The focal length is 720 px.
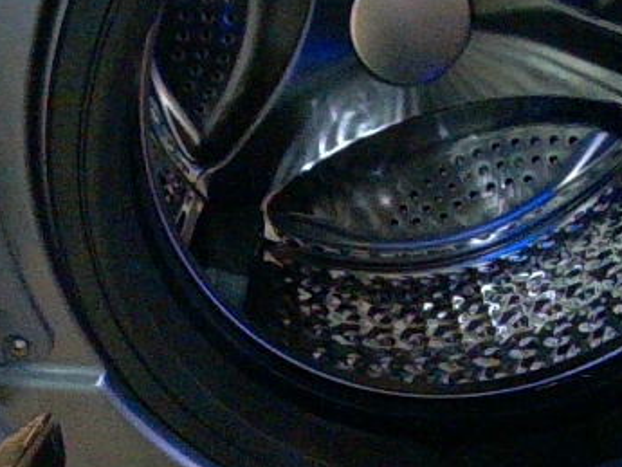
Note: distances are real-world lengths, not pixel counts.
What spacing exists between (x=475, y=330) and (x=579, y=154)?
226 mm

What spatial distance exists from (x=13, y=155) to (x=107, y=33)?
0.06m

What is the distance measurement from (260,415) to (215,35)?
1.421 ft

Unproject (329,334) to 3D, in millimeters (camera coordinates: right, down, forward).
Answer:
(16, 91, 642)

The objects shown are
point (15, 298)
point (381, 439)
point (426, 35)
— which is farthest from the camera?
point (426, 35)

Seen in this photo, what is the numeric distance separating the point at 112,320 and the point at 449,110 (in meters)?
0.51

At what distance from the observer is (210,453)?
1.109ft

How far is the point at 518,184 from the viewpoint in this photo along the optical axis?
75.3cm

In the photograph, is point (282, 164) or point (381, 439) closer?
point (381, 439)

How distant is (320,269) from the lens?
28.30 inches

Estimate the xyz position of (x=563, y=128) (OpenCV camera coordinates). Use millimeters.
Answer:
(250, -102, 737)

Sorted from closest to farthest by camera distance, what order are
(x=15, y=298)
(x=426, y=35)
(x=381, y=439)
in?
(x=15, y=298) < (x=381, y=439) < (x=426, y=35)

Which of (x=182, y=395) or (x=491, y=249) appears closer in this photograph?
(x=182, y=395)

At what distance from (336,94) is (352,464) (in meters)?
0.44

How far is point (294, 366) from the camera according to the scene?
38.9 cm

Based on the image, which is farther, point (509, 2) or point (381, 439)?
point (509, 2)

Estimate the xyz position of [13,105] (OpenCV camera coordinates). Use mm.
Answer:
(-106, -45, 257)

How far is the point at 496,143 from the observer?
0.74 metres

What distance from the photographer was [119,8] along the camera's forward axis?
247 millimetres

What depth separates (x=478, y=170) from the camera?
750 millimetres

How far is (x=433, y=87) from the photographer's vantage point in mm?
719

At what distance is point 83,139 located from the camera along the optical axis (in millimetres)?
263

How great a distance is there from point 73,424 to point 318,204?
0.46 meters
